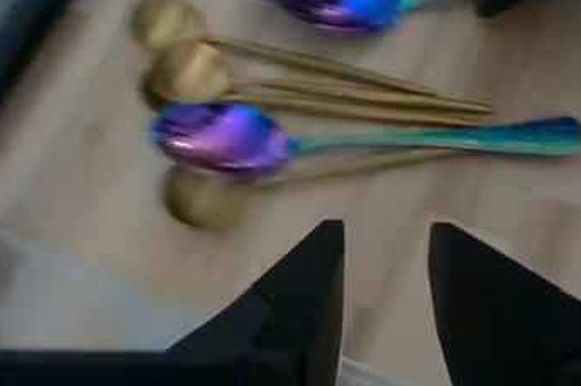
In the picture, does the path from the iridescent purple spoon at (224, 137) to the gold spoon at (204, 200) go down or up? Down
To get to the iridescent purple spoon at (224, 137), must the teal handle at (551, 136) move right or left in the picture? Left
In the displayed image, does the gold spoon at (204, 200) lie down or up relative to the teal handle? Down
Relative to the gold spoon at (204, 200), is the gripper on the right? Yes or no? Yes
